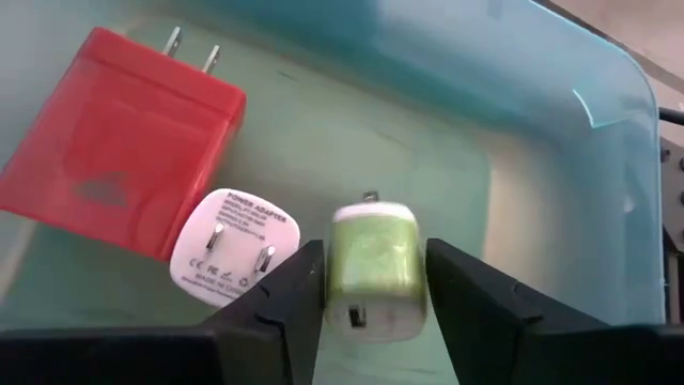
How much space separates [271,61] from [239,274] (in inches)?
3.52

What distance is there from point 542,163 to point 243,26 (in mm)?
154

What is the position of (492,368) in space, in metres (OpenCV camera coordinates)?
(0.029, 0.035, 0.068)

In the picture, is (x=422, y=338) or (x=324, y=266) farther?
(x=422, y=338)

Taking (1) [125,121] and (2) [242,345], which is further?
(1) [125,121]

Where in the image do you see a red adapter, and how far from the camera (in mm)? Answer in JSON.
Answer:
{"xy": [113, 139], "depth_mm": 92}

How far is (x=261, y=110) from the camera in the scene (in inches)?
5.35

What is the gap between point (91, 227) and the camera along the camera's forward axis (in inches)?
3.41

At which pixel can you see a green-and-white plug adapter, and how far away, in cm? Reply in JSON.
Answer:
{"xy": [374, 267], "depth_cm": 9.3}

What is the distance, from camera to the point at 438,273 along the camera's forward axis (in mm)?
94

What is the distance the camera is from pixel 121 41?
97 mm

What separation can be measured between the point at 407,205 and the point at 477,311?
0.079 metres

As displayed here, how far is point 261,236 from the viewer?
0.316 feet

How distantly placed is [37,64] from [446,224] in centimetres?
16.2

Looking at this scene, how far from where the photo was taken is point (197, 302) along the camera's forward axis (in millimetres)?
115

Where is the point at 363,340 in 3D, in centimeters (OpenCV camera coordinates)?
(0.5, 4.2, 9.8)

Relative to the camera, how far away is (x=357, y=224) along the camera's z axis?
0.100m

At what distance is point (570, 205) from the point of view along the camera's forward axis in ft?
0.549

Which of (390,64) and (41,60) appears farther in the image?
(390,64)
